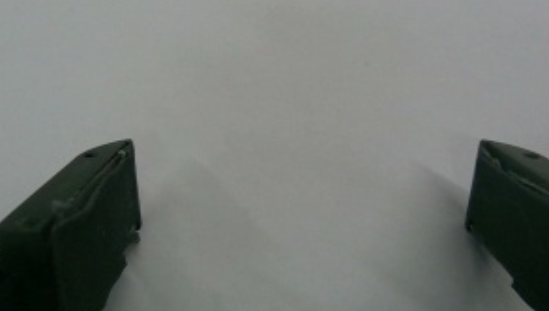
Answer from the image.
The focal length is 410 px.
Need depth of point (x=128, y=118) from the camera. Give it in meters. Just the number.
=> 0.115
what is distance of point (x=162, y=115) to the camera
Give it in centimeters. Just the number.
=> 11.6
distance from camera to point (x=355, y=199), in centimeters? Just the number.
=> 10.6
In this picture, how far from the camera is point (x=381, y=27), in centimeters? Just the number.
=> 13.3
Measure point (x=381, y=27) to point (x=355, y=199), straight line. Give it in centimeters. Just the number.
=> 6.2
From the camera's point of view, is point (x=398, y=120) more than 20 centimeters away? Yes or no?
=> No
